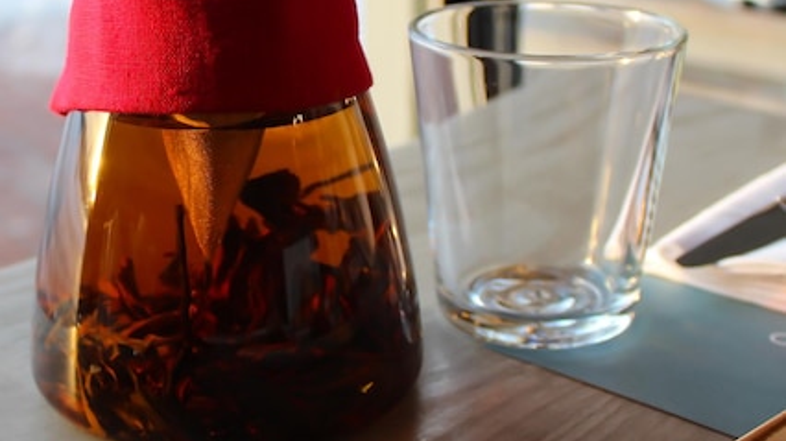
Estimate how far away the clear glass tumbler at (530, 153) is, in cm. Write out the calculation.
Opposite edges: (547, 1), (547, 348)
Physical span ≈ 13.0 cm
Apparent span = 348 − 1 = 347 px
Focal length ≈ 1400 px
Distance from the camera = focal length × physical span ÷ apparent span = 1400 × 13.0 ÷ 347 = 52.4 cm
